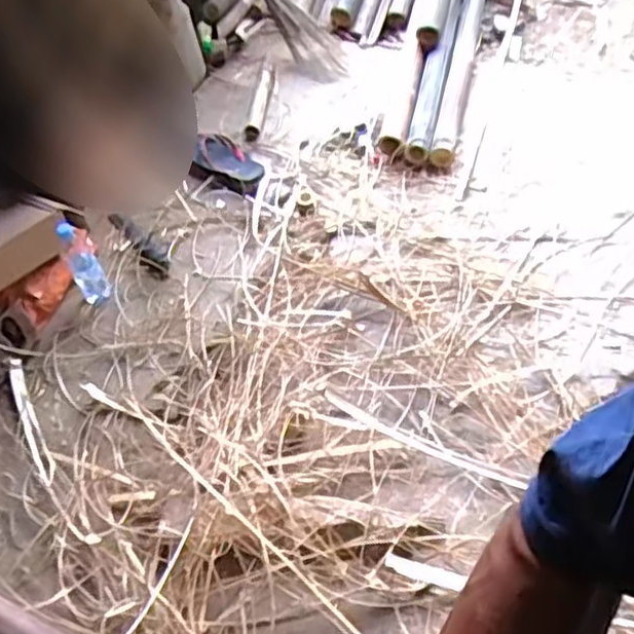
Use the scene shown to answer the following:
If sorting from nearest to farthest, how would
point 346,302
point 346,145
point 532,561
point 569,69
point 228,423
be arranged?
point 532,561, point 228,423, point 346,302, point 346,145, point 569,69

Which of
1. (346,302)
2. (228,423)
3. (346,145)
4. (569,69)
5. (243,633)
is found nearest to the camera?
(243,633)

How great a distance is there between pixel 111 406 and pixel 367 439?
1.844 feet

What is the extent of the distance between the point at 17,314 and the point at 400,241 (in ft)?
3.052

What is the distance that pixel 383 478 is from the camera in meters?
1.429

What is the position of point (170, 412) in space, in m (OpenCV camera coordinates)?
(-0.316, 0.206, 1.564)

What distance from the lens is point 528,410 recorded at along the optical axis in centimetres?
148.3

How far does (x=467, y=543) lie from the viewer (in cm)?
133.5

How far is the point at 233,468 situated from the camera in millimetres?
1407

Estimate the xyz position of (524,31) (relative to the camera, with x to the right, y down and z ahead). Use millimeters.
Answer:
(662, -911, 2284)

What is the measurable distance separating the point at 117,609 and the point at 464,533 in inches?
25.25

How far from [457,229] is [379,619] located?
37.99 inches

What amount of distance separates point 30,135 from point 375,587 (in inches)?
59.97

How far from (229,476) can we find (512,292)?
0.777m

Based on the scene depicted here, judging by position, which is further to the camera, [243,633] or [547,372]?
[547,372]

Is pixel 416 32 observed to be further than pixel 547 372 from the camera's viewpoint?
Yes

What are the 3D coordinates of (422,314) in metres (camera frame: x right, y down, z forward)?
(0.240, -0.005, 1.630)

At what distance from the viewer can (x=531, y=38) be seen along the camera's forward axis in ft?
7.472

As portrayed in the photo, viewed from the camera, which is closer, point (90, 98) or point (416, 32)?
point (90, 98)

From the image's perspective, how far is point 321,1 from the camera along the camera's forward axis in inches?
95.42

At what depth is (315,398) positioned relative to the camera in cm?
149.0

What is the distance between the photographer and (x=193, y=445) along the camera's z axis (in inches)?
58.44

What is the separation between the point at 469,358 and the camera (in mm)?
1571
